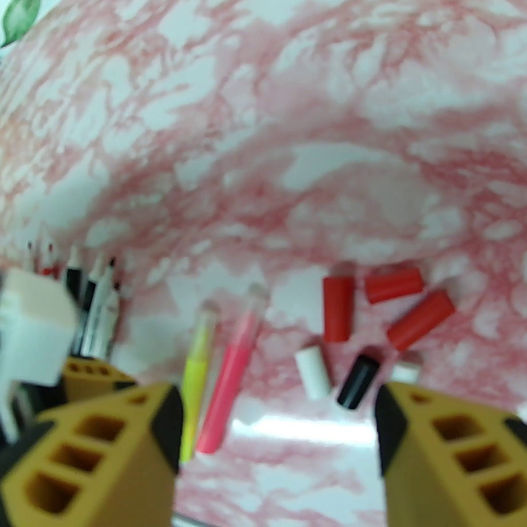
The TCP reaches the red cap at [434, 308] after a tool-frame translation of 78 mm to the right, 40 mm down and 83 mm forward.
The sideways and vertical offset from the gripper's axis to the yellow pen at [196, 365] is 60 mm to the left and 118 mm down.
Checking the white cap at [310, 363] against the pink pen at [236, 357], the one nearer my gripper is the white cap.
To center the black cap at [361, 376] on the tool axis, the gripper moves 43 mm to the right and 82 mm down.
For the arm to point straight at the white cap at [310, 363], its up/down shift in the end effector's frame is 85 mm down.
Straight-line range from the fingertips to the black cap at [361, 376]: 119 mm.
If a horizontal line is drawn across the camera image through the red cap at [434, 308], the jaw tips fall below it.
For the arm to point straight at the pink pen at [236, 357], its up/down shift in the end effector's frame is 100 mm down.
